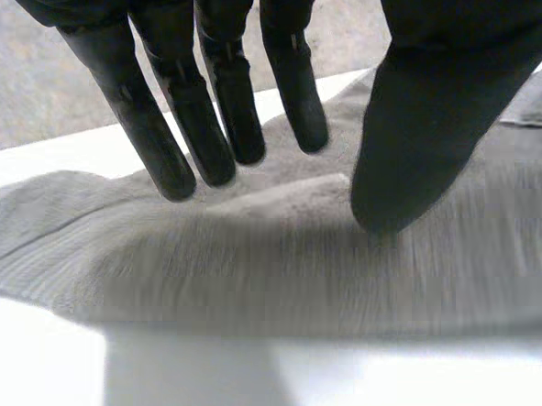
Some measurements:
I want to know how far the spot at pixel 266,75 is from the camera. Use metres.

0.748 m

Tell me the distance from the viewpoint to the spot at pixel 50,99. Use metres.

0.631 m

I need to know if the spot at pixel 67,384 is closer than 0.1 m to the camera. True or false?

false

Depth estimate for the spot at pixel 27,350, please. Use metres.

0.289 m

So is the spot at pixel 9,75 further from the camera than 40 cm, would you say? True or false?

true

